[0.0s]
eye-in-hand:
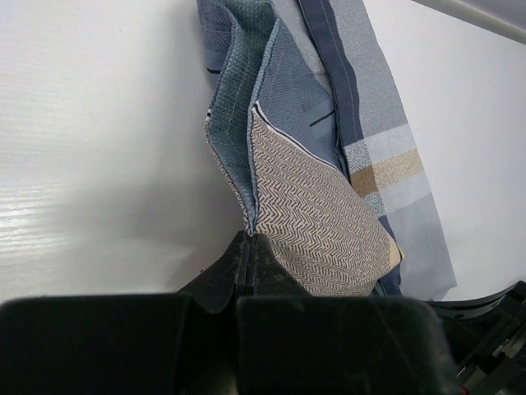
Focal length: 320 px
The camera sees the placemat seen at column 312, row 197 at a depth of 18.5 cm.
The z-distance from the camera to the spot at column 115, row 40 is 21.8 cm.
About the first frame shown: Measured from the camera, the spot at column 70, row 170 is 20.1 cm away.
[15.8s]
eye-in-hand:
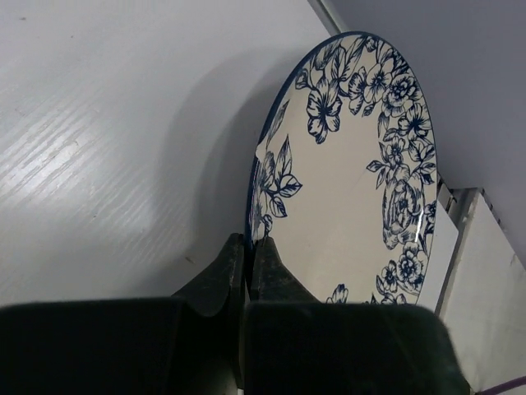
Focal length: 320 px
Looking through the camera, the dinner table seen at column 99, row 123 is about 13.4 cm away.
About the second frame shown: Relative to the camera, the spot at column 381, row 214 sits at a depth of 23.3 cm.
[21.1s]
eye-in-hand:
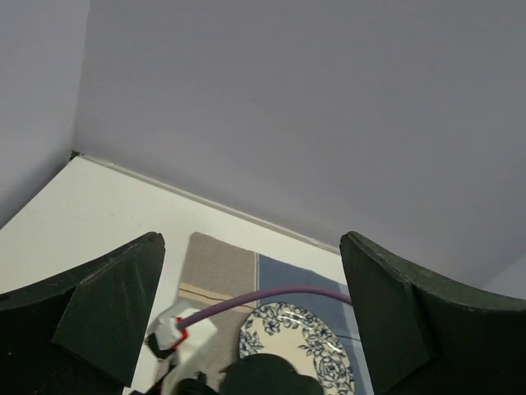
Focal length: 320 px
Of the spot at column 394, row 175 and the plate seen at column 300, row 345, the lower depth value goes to the plate seen at column 300, row 345.
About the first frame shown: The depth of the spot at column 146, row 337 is 3.1 cm.
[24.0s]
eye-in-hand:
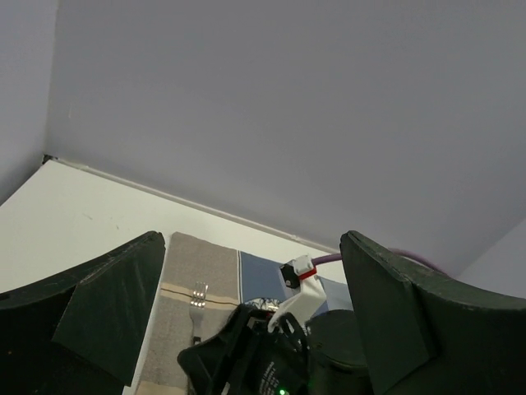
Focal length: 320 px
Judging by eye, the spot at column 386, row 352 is 10.0 cm from the camera.
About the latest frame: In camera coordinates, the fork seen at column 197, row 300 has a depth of 55.4 cm.
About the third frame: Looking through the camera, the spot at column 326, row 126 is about 67.4 cm away.
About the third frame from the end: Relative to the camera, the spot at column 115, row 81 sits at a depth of 13.8 cm.
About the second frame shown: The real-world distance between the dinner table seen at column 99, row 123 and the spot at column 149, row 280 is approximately 7.1 cm.
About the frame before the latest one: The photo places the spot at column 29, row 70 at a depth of 45.9 cm.
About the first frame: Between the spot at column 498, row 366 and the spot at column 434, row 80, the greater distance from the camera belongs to the spot at column 434, row 80.
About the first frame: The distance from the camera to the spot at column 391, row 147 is 34.6 cm.
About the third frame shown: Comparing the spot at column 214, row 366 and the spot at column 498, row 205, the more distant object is the spot at column 498, row 205.
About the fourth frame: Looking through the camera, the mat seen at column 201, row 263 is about 62.5 cm away.
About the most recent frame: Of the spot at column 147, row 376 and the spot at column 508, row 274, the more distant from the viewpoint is the spot at column 508, row 274.
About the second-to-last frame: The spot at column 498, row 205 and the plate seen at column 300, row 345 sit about 61.4 cm from each other.
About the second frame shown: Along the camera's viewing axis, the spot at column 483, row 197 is 36.4 cm out.
